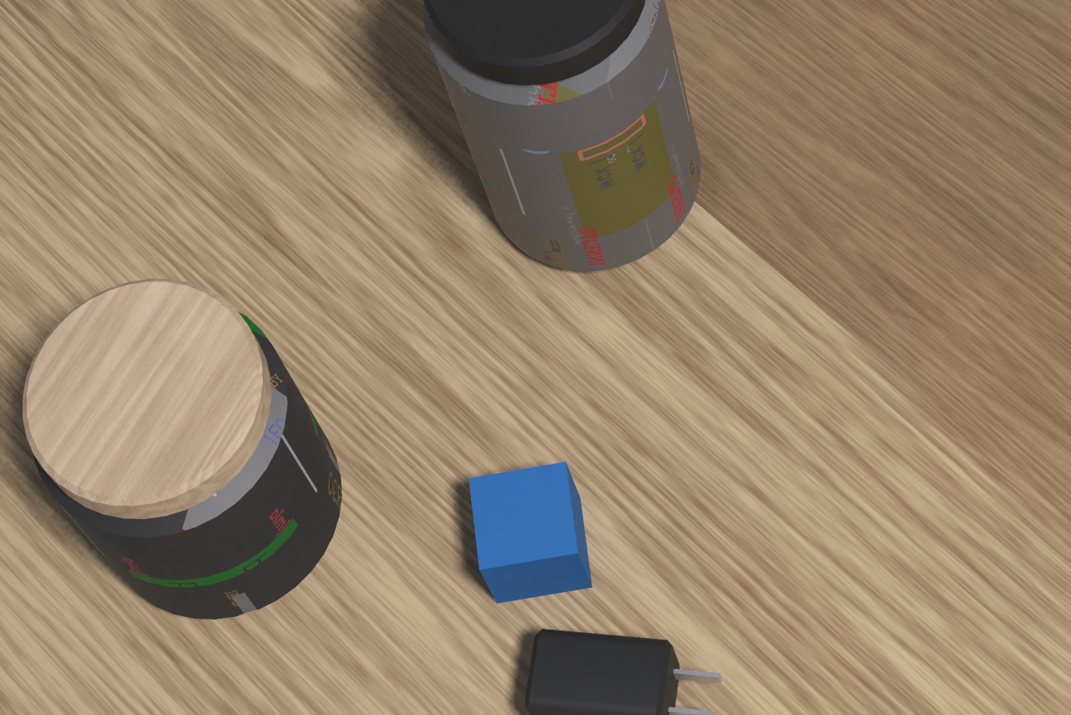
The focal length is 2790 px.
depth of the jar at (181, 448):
33.7 inches
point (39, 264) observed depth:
39.8 inches
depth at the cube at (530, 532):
35.5 inches
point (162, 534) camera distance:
34.1 inches
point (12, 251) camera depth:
40.0 inches
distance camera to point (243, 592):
36.1 inches
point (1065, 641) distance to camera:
35.1 inches
